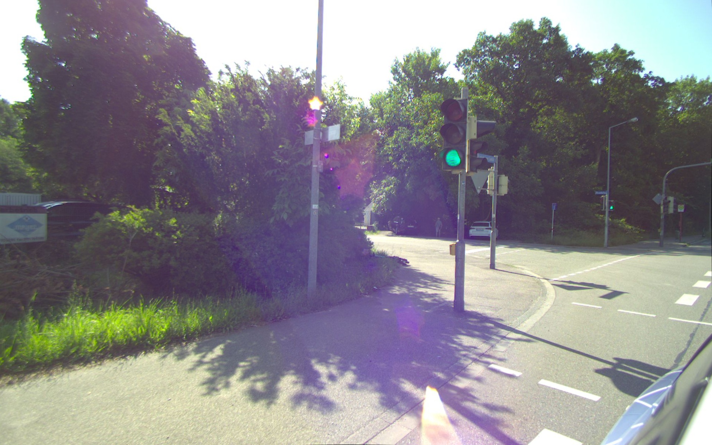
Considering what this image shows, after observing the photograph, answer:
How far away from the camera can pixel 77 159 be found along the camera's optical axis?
11314 mm

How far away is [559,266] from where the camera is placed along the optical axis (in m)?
12.1

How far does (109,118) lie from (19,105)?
3.29m

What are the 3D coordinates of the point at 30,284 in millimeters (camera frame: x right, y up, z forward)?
(-4227, -848, 4860)

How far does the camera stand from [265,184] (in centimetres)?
828

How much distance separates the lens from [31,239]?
8361mm

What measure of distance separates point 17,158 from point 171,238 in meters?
10.2

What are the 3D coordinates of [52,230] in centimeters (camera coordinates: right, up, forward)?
(-788, -31, 971)

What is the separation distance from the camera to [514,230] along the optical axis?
30875mm

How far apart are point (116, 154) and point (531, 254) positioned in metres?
16.1

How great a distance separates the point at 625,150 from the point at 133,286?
4537cm

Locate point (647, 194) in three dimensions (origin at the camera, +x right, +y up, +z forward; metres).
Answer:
(30.82, 2.39, 38.26)

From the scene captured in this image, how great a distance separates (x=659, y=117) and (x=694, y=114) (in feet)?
13.8

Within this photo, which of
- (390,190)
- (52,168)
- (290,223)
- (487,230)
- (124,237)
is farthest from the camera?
(390,190)

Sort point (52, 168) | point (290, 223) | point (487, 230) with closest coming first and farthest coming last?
point (290, 223) < point (52, 168) < point (487, 230)

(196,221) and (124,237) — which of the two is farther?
(196,221)

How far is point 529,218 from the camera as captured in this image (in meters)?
30.8

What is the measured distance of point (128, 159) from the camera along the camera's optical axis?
11.4m

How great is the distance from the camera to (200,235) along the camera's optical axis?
6.70 meters

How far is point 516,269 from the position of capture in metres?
11.5

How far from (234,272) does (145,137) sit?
7.12m

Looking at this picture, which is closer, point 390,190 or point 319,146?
point 319,146

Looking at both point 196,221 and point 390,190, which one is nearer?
point 196,221
